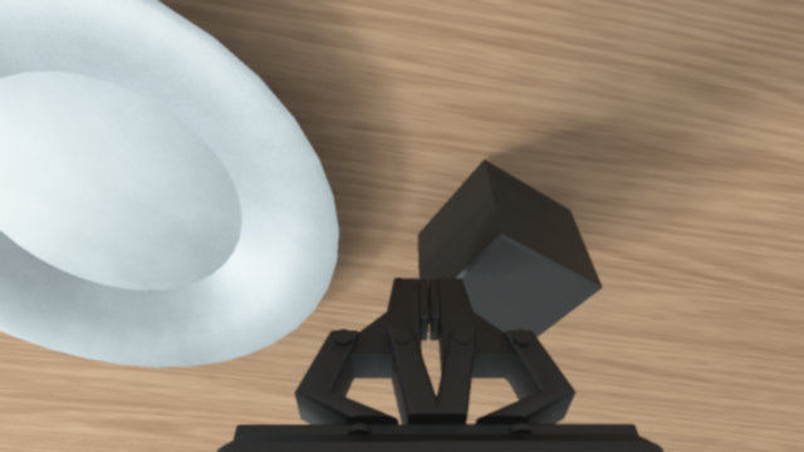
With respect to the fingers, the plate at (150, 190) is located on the left.
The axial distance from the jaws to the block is 0.8 cm.
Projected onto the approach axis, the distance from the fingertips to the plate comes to 4.7 cm.
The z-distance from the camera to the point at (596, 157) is 17.9 cm.
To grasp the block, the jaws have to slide right.
